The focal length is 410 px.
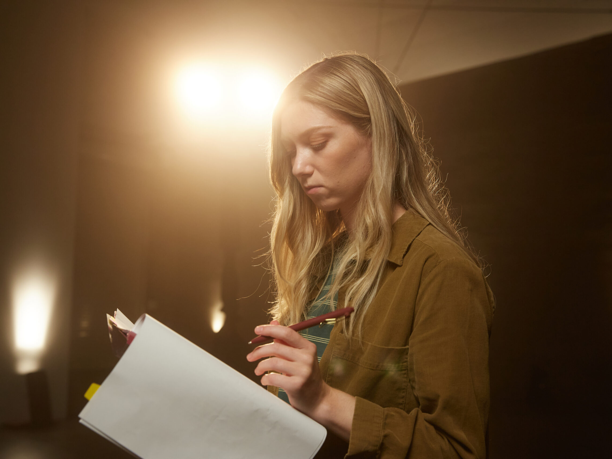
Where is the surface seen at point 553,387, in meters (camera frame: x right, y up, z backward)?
(0.98, -0.63, -1.65)

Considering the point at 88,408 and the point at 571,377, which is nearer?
the point at 88,408

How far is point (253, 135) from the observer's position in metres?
2.10

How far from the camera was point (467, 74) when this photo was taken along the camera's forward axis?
194cm

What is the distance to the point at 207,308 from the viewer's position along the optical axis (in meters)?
2.00

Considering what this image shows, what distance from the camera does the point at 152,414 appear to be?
0.48 m

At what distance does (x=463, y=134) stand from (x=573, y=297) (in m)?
0.82

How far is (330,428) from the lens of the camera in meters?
0.57

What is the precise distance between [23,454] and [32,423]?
0.46 ft

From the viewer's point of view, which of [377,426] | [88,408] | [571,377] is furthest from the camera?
[571,377]

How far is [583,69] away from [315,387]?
185 centimetres

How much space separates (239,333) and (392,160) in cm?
144

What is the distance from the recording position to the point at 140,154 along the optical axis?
6.68 feet

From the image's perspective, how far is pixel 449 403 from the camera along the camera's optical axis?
56 cm

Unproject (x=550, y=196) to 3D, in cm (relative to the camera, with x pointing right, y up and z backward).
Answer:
(100, 14, -171)

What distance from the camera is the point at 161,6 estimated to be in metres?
2.10

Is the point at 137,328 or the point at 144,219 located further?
the point at 144,219

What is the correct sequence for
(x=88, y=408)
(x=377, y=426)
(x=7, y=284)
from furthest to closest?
(x=7, y=284) → (x=377, y=426) → (x=88, y=408)

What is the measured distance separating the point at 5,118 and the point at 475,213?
2.27 metres

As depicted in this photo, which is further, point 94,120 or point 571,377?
point 94,120

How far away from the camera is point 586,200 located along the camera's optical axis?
1669 millimetres

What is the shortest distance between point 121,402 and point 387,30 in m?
2.06

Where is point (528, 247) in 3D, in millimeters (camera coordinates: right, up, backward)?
(923, -76, -1725)
